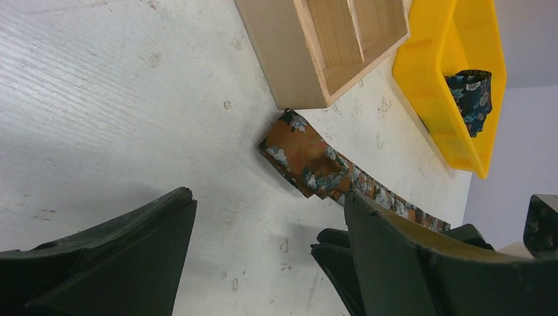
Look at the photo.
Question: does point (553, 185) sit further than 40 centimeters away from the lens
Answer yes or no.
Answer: Yes

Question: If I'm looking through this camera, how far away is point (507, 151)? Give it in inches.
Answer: 29.2

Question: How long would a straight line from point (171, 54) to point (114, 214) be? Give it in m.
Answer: 0.105

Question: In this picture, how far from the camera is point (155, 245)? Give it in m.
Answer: 0.103

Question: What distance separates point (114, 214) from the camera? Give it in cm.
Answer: 16.7

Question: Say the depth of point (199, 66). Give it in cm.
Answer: 19.5

